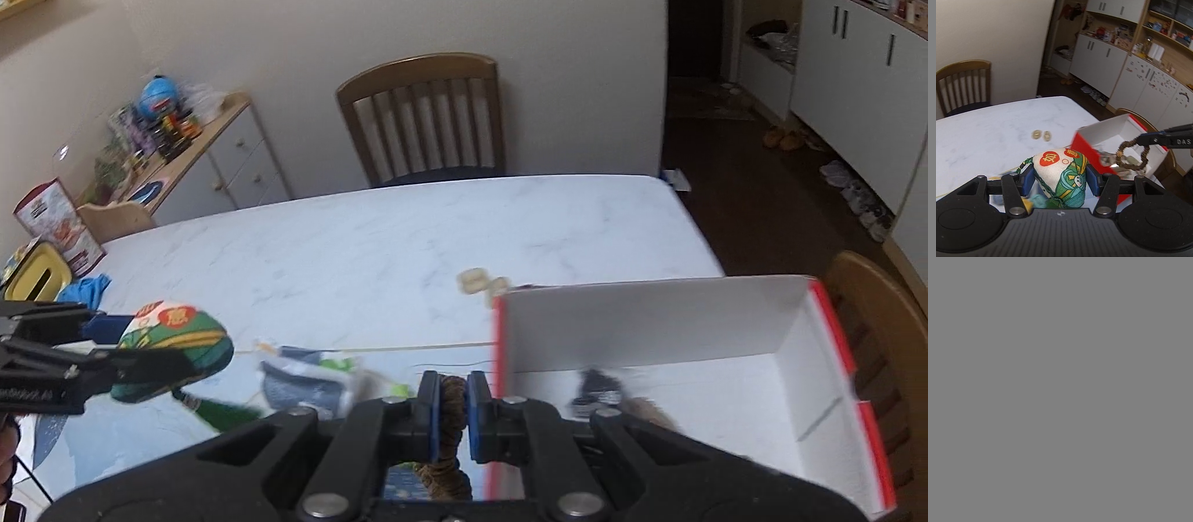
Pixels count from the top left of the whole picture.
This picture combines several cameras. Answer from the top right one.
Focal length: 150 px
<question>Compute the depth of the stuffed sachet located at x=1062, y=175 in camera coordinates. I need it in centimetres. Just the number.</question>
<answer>12.4</answer>
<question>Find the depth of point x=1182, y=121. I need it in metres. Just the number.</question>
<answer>1.431</answer>
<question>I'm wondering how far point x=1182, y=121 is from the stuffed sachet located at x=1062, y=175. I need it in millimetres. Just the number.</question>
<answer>1994</answer>
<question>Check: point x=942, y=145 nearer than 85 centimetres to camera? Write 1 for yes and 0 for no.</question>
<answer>1</answer>
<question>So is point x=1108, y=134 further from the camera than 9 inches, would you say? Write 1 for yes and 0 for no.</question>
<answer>1</answer>
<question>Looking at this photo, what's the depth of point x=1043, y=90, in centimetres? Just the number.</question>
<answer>232.6</answer>
